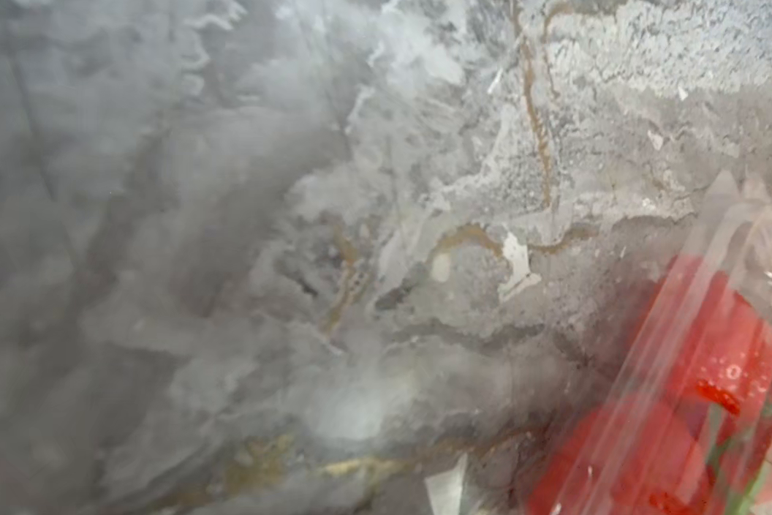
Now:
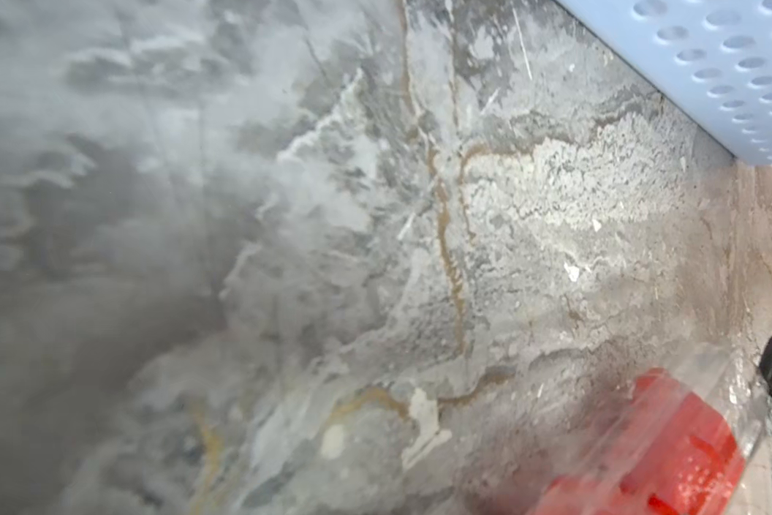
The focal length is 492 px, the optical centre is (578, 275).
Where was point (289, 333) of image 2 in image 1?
[401, 170]
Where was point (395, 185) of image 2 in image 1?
[483, 40]
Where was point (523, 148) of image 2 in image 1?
[606, 8]
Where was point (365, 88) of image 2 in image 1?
out of view
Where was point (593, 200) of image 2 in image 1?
[679, 66]
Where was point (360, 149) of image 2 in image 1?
[451, 4]
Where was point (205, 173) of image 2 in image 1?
[326, 21]
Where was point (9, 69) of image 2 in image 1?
out of view
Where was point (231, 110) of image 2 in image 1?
out of view
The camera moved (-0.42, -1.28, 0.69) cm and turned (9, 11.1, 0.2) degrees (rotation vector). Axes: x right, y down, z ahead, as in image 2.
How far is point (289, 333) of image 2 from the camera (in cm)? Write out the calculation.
In image 1: (401, 170)
Lens distortion: small
Corrected for the turn = (401, 170) rotated by (-9, -11.1, -0.2) degrees = (289, 244)
Parallax in y = 244 - 333 = -89 px
Pixels from centre = 244 - 275 = -31 px
Depth = (focal length * move down - pixels from centre * move ahead) / parallax = (492 * (-1.28) - (-31) * 0.69) / (-89) = (-629.76 - (-21.39)) / (-89) = -608.37 / (-89) = 6.8 cm
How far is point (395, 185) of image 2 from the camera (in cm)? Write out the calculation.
In image 1: (483, 40)
Lens distortion: small, but non-square pixels can throw off triangulation
Depth by eye ~ 9.4 cm
